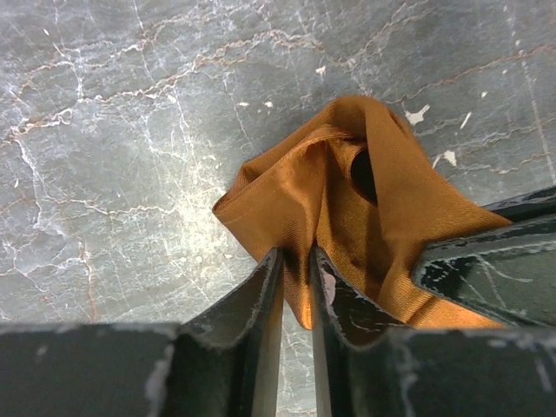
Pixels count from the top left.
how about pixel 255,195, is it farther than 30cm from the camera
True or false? false
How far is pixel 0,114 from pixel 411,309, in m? approx. 0.179m
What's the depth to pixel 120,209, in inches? approx. 6.8in
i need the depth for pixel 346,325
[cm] approx. 7.5cm
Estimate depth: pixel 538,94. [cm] approx. 15.9cm
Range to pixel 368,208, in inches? approx. 5.5in
